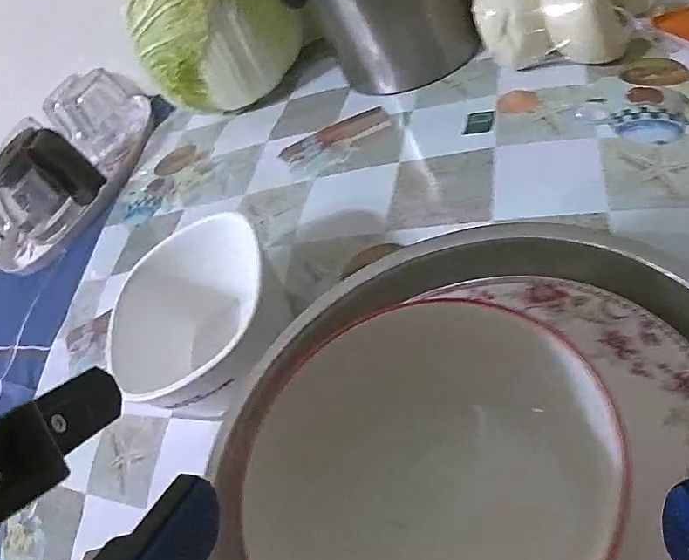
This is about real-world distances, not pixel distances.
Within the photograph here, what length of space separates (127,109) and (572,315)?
0.586m

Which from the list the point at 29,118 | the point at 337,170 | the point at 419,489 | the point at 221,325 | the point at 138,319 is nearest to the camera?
the point at 419,489

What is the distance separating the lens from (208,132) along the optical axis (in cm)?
51.8

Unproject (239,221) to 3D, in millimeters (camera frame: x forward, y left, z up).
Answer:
(294, 59, 32)

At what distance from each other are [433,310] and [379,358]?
24mm

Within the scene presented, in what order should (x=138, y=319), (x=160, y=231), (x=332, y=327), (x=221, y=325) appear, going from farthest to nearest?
1. (x=160, y=231)
2. (x=221, y=325)
3. (x=138, y=319)
4. (x=332, y=327)

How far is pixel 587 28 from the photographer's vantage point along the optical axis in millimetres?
308

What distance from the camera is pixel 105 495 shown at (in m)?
0.313

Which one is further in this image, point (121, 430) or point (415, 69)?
point (415, 69)

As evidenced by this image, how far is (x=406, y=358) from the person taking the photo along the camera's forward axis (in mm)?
169

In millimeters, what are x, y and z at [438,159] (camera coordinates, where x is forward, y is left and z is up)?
(346, -60, 81)

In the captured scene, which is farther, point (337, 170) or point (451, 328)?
point (337, 170)

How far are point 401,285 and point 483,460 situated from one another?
0.319 ft

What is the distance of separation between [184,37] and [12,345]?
342mm

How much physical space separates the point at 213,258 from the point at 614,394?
0.792 feet

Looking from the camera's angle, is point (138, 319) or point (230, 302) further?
point (230, 302)

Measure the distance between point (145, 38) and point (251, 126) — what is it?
0.437 feet

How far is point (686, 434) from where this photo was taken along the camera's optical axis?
0.502 ft

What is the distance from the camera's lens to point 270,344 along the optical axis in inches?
9.47

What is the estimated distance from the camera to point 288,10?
1.491 ft

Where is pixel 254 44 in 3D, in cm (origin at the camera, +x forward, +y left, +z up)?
(43.5, 8.5, 20.6)

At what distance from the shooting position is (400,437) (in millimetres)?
166

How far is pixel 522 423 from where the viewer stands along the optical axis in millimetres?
149
